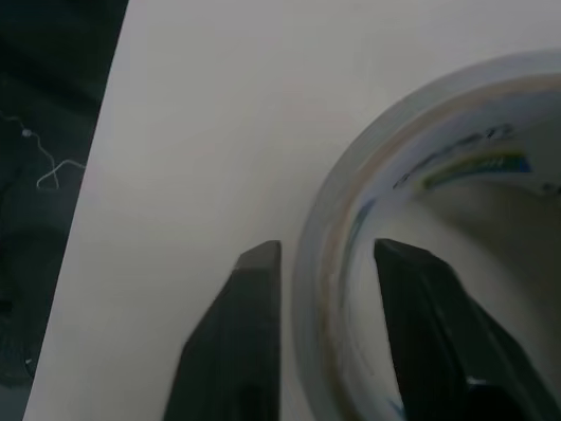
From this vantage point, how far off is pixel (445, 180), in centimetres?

approximately 11.6 centimetres

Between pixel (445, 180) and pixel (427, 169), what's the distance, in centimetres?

approximately 1.2 centimetres

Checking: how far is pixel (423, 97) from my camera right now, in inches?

approximately 3.8 inches

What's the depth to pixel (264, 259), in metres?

approximately 0.079 metres

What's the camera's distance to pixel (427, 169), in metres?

approximately 0.107 metres

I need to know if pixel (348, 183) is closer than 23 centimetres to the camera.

yes

